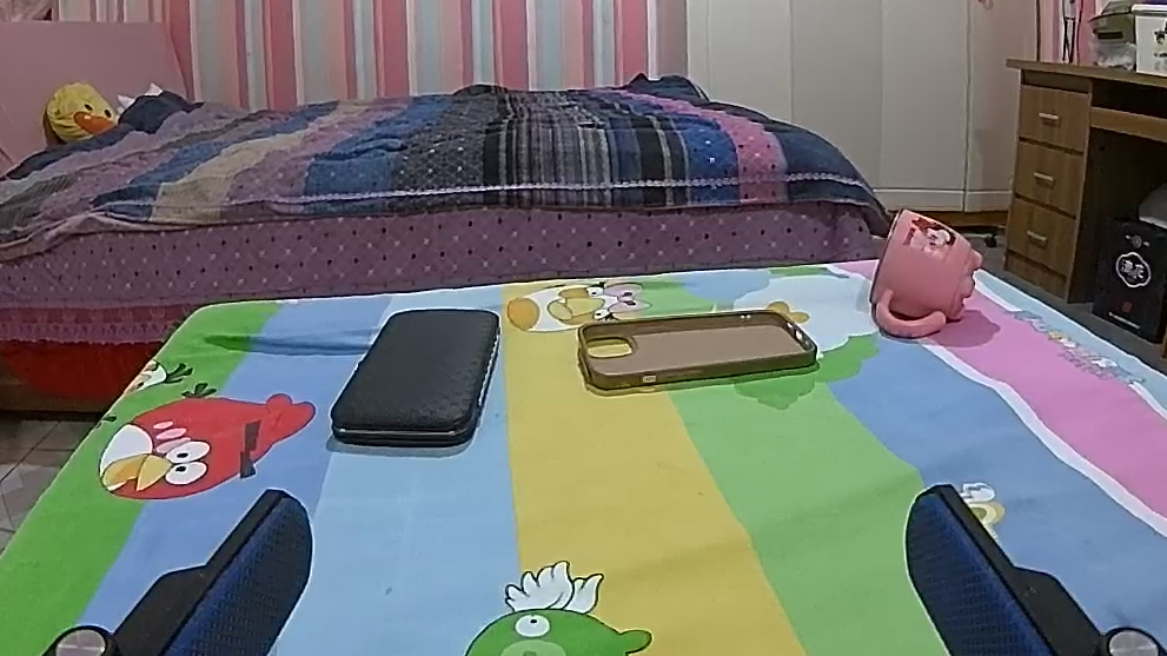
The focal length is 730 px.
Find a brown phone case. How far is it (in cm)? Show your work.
Location: (700, 349)
Opposite edges: (579, 359), (807, 333)
Size in the image = sqrt((807 - 579)^2 + (359 - 333)^2) = 229 px
Physical size ≈ 15.7 cm
Distance from the camera = focal length * physical size / size in the image = 730 * 15.7 / 229 = 50.0 cm
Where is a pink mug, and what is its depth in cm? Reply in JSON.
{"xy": [929, 270], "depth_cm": 49.5}
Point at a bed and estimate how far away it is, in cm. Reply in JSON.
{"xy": [391, 181], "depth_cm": 121.9}
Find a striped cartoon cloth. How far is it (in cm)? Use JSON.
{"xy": [605, 547], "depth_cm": 29.6}
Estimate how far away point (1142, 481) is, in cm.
30.0
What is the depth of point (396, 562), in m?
0.284
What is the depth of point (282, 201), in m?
1.188
